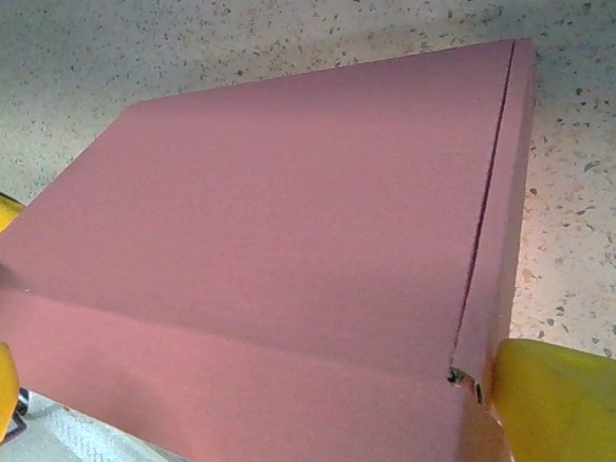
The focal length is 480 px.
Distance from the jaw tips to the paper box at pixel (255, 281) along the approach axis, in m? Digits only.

0.027

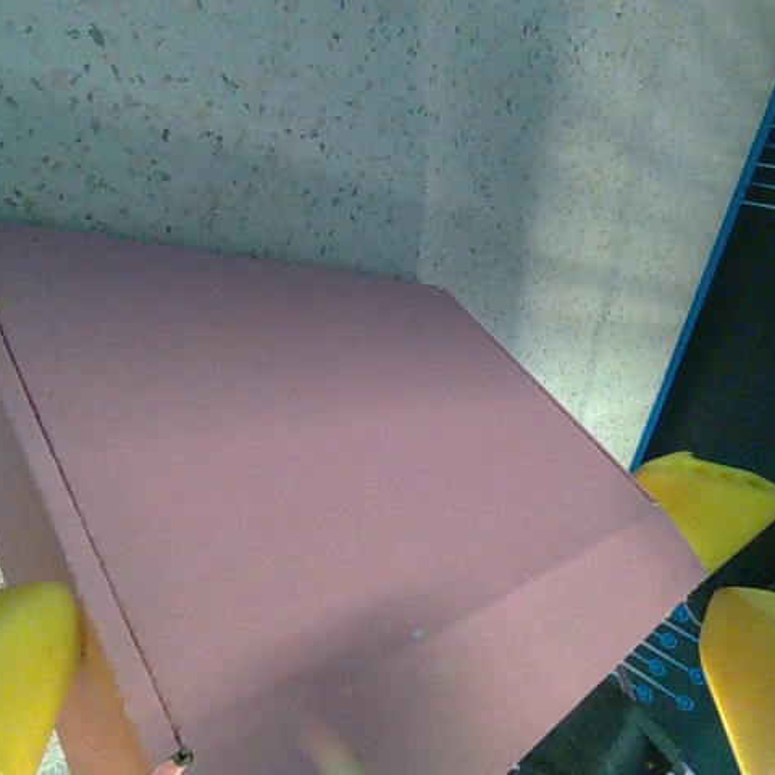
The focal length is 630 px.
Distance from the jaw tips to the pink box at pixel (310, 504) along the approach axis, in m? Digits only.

0.040

